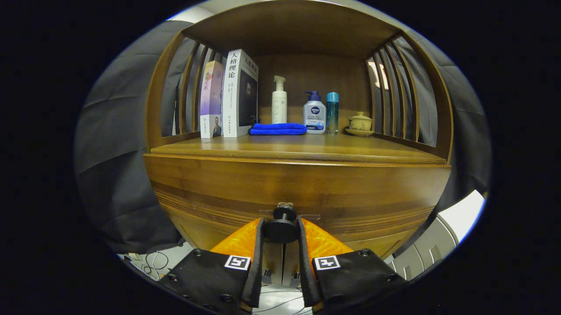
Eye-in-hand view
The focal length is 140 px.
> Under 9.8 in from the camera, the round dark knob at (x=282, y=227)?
yes
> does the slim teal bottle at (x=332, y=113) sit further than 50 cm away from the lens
no
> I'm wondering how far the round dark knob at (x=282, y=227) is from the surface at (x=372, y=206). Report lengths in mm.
123 mm
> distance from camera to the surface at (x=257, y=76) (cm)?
39.3 cm
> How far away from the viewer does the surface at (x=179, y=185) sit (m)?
0.190 m
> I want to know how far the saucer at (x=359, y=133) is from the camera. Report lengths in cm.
37.3 cm
